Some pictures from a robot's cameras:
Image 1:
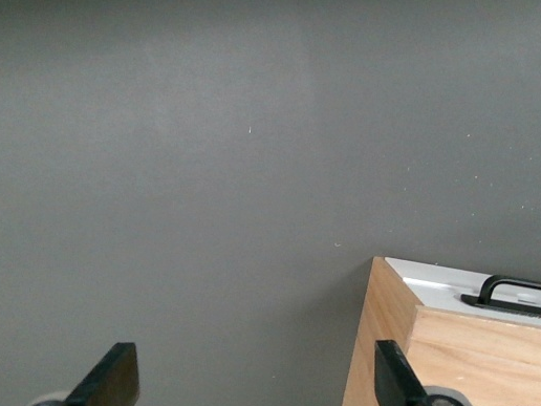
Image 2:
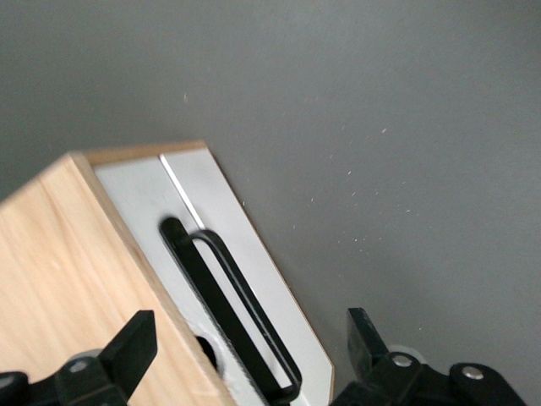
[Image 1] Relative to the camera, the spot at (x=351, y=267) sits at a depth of fifty-nine centimetres.
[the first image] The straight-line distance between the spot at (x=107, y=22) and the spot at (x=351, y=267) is forty-nine centimetres.
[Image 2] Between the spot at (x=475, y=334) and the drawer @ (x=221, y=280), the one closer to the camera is the drawer @ (x=221, y=280).
